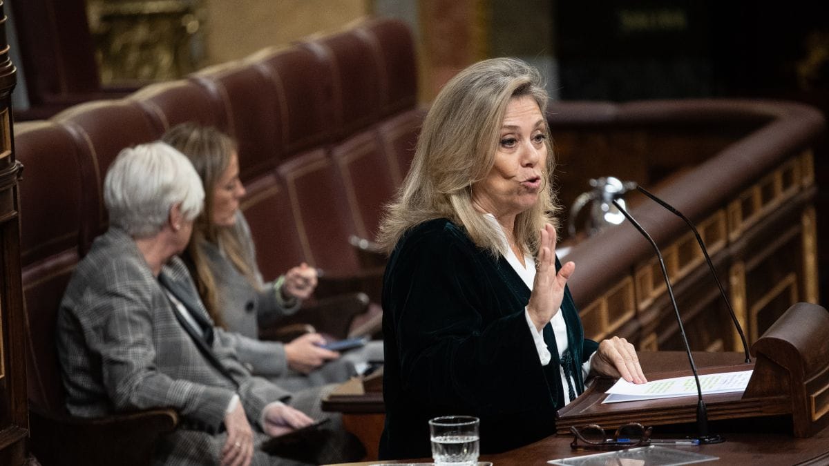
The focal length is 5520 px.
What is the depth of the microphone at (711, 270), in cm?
834.8
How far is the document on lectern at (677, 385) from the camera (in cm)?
827.4
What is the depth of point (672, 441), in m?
8.09
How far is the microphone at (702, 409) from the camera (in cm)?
810.1
